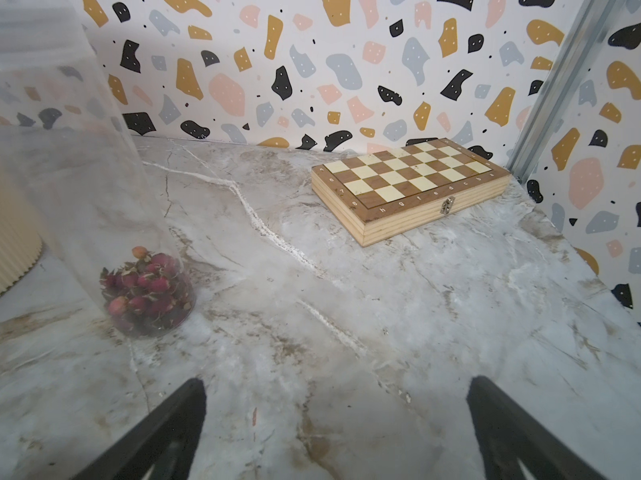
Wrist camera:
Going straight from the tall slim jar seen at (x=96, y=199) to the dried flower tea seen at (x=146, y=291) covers 6.9 centimetres.
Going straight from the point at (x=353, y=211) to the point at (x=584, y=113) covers 36.1 centimetres.
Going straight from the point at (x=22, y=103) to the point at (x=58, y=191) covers 3.4 centimetres.
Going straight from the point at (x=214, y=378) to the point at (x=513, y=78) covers 49.8 centimetres.
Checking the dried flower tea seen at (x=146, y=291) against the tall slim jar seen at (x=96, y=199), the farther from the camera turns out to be the dried flower tea.
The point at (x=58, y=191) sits 12.6 centimetres from the camera.
